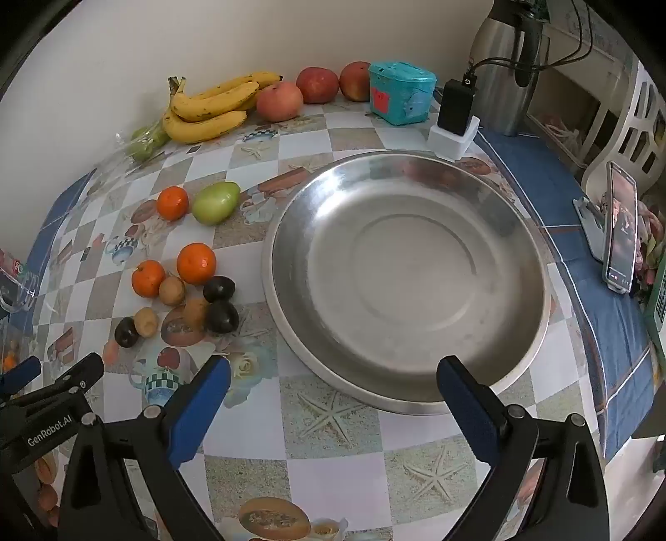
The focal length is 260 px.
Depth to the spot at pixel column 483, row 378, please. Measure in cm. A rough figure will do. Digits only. 14
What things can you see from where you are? I can see bananas, red and orange fruits, a green fruit, dark oval fruits, brown walnut-like items, a metal pan, a teal container, a black plug, a metal flask and a phone.
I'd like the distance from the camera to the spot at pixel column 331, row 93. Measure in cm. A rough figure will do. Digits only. 34
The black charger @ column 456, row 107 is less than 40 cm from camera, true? Yes
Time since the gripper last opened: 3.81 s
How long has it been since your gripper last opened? It has been 3.81 s since my gripper last opened.
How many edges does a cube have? Twelve edges
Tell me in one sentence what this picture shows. It shows a robot gripper over a table set with a wide metal pan and assorted fruit.
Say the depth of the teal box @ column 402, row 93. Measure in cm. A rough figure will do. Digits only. 26
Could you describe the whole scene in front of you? A table with a checked, patterned covering holds a large, empty round metal pan, with fruit arranged to its left and behind it. A small teal container and a black plug in a white power block sit at the back, and a phone stands on the right near a white plastic chair. Two black gripper fingers reach in from the bottom of the view.
